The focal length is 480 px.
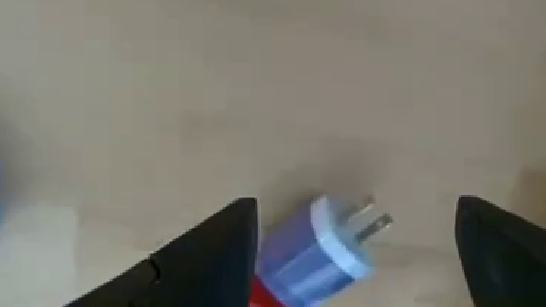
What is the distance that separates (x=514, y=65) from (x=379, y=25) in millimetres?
56

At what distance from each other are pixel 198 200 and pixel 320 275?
2.22 inches

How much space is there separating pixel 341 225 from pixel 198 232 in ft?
0.360

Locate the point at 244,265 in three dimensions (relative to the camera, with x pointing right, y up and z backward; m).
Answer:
(-0.005, -0.021, -0.094)

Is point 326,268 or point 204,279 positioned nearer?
point 204,279

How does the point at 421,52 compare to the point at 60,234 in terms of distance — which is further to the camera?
the point at 60,234

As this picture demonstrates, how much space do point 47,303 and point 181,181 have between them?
0.086 m

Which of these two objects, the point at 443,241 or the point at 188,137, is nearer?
the point at 188,137

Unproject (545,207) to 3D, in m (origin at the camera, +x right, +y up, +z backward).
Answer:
(0.122, -0.025, -0.204)

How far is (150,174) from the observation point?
0.615 feet

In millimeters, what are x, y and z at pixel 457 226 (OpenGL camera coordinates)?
(42, -17, -105)

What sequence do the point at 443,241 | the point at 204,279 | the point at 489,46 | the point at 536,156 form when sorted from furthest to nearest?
1. the point at 443,241
2. the point at 536,156
3. the point at 489,46
4. the point at 204,279

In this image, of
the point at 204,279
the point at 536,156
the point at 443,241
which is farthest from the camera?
the point at 443,241

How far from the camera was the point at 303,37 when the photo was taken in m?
0.163

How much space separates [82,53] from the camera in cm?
16.4

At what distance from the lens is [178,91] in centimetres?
17.1

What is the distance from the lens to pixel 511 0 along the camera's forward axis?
0.158 meters

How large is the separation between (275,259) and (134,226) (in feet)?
0.195

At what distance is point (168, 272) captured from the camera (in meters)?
0.072

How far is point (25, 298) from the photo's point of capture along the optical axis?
216 mm

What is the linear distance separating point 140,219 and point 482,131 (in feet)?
0.464

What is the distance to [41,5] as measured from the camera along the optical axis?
15.6cm

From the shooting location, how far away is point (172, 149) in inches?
7.19
